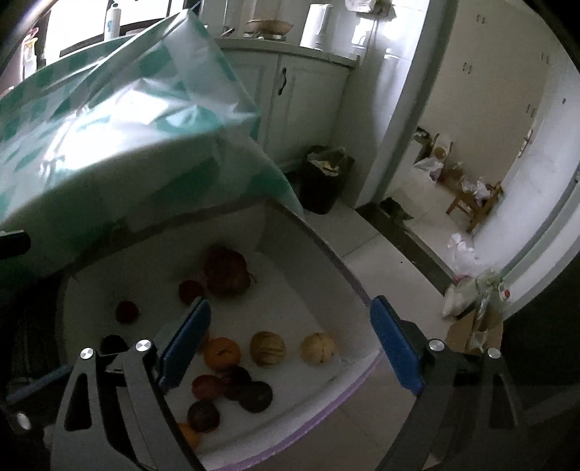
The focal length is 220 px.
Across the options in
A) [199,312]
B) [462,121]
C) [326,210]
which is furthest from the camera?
[462,121]

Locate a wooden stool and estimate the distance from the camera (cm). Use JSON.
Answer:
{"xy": [475, 207], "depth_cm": 137.5}

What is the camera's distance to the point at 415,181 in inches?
71.80

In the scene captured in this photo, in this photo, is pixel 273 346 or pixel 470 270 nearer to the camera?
pixel 273 346

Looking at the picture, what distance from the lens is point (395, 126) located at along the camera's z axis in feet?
3.021

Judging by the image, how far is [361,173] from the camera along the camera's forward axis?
114.1 centimetres

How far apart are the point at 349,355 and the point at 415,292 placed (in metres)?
0.859

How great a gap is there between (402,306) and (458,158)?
199.3cm

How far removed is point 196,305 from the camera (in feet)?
0.342

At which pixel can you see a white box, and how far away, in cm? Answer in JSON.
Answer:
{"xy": [319, 254], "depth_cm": 27.6}

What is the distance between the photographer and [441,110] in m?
1.710

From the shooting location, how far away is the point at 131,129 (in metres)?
0.149

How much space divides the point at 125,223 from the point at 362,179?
1.155 metres

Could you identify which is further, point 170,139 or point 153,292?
point 153,292

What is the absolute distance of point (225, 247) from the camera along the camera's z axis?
0.327 m

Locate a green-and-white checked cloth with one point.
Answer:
[109,120]

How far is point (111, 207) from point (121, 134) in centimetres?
7.1

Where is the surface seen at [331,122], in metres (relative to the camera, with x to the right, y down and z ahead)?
(0.221, -0.656, 1.108)

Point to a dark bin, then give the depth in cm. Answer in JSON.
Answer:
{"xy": [324, 178], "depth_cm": 99.8}

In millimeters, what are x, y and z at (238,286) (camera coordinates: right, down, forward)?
(-70, 61, 284)

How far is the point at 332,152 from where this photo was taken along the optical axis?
1.096 metres
